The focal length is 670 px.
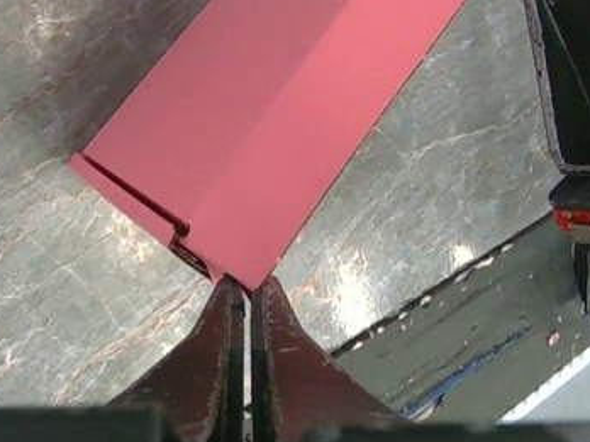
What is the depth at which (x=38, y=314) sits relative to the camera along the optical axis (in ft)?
0.717

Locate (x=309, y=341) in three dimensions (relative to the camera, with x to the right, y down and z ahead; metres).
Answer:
(0.002, 0.019, 0.106)

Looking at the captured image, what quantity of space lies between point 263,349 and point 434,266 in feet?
0.790

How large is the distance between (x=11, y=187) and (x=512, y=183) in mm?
246

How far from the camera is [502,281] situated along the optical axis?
0.364 m

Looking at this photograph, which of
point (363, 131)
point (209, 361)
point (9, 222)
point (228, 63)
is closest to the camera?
point (209, 361)

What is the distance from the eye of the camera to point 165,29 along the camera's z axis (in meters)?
0.213

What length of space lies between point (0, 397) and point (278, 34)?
15.2 centimetres

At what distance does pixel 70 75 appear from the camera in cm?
20.0

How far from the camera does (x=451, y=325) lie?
35.1 cm

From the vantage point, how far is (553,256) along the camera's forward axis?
0.385 meters

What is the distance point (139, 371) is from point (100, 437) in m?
0.227

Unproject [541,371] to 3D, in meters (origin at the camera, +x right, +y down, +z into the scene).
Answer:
(0.150, 0.092, 0.414)

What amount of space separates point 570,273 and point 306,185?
0.985ft

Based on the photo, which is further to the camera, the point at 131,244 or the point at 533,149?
the point at 533,149

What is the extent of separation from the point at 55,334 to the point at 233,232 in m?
0.110

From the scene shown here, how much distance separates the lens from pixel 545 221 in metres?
0.371

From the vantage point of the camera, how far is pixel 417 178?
0.995 ft

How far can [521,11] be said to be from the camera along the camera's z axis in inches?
12.14

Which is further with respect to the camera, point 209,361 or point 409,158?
point 409,158

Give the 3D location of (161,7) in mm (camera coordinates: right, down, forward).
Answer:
(-43, -69, 210)

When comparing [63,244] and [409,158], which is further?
[409,158]

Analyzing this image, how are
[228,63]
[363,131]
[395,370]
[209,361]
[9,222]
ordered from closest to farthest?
[209,361]
[363,131]
[228,63]
[9,222]
[395,370]
